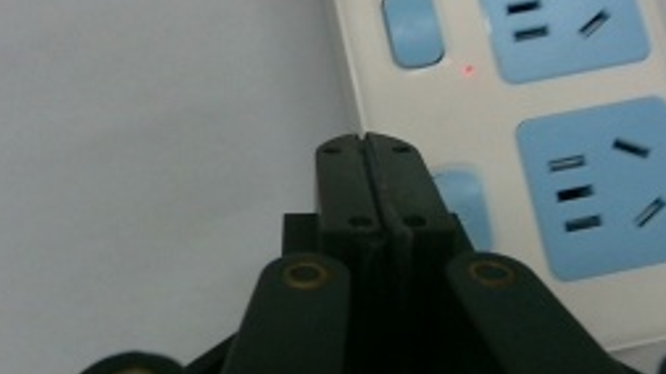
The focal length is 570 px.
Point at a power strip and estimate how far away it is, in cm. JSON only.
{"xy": [506, 56], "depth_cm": 12.4}
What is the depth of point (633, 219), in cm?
11.8
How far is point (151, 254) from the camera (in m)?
0.146
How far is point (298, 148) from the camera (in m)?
0.151
